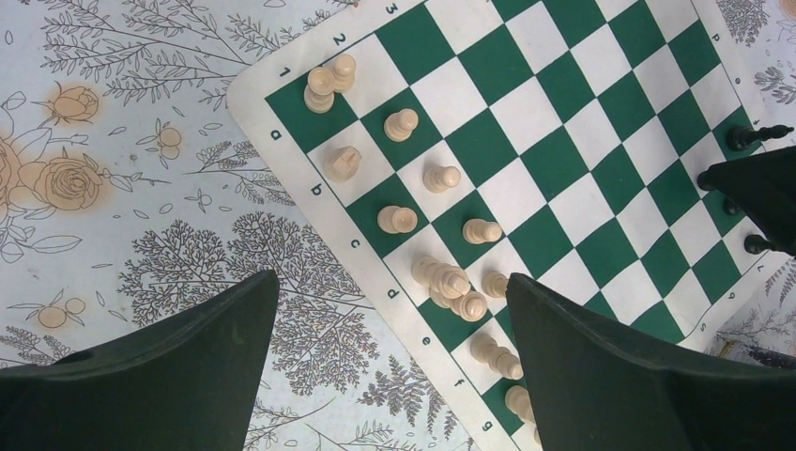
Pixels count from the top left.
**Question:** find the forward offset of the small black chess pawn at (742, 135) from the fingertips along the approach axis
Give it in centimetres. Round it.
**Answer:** For the fingertips to be even with the small black chess pawn at (742, 135), the arm must advance 17 cm.

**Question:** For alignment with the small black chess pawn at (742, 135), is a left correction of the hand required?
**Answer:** No.

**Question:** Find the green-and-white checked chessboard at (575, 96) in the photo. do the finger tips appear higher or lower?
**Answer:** In the photo, the finger tips appear lower than the green-and-white checked chessboard at (575, 96).

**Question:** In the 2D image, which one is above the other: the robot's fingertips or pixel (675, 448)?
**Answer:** The robot's fingertips appear above pixel (675, 448) in the 2D image.

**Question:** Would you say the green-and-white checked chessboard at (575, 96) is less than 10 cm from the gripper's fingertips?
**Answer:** No.

